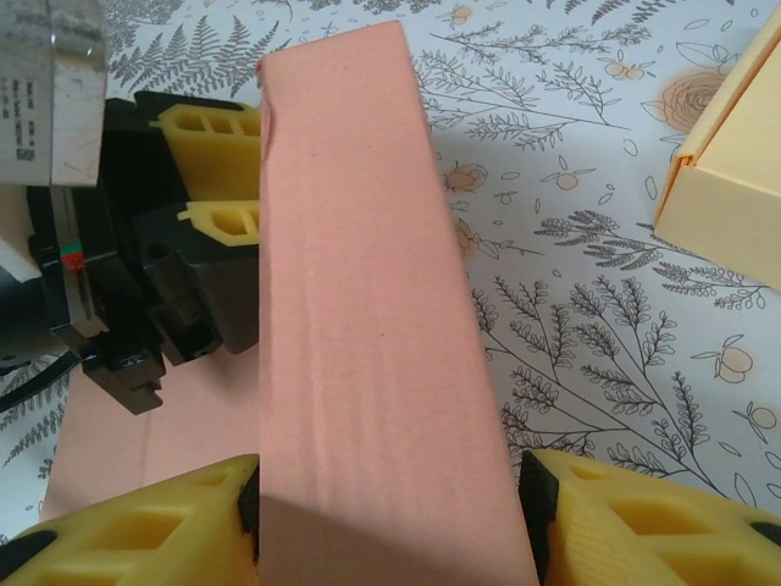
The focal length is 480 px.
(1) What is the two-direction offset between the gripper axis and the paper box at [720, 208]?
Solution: Right by 4.4 in, up by 1.2 in.
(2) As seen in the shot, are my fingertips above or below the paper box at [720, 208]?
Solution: Below.
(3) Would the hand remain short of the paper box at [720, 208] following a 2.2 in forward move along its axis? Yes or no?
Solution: Yes.
